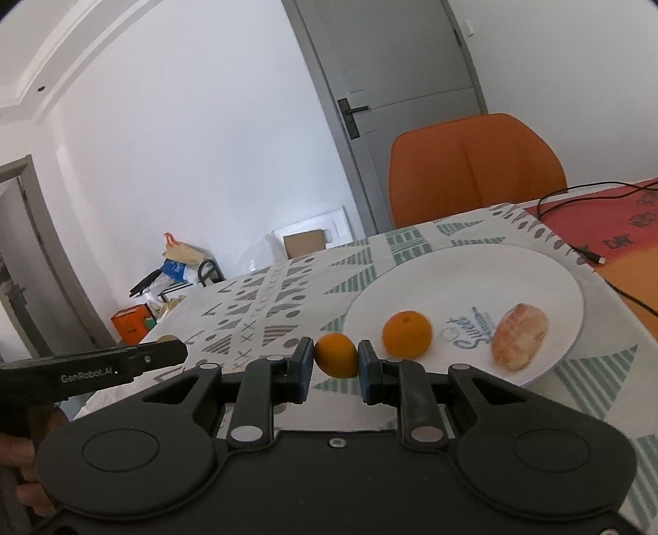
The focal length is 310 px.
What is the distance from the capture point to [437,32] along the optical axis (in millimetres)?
1253

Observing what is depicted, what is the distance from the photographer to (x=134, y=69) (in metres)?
1.415

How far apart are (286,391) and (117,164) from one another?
243.2cm

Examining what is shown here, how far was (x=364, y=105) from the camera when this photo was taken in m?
1.490

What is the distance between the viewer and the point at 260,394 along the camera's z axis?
7.3cm

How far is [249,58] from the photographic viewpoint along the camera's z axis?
140.8 centimetres

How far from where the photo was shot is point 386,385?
0.304 ft

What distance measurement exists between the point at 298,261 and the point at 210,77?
1616 mm

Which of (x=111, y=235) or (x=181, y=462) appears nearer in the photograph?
(x=181, y=462)

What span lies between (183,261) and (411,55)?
1.853m

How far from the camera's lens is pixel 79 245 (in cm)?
197.7

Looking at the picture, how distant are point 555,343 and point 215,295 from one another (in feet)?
1.821

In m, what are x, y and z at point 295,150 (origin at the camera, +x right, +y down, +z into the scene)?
(-0.244, -0.691, 1.635)

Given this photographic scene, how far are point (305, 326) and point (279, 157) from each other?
152.6 cm

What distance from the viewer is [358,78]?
142.6 cm

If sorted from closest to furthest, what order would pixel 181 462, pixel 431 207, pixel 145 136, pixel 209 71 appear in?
1. pixel 181 462
2. pixel 431 207
3. pixel 209 71
4. pixel 145 136

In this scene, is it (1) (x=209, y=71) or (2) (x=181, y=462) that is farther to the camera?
(1) (x=209, y=71)

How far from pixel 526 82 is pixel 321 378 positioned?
134.1 cm

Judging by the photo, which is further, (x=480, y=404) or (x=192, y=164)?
(x=192, y=164)

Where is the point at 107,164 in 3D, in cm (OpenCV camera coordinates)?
(-173.9, -80.8, 172.4)

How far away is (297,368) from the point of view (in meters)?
0.100

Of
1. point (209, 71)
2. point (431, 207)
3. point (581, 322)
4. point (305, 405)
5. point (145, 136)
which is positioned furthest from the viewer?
point (145, 136)

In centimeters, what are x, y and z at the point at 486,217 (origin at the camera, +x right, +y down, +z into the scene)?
(24.2, -8.9, 45.8)
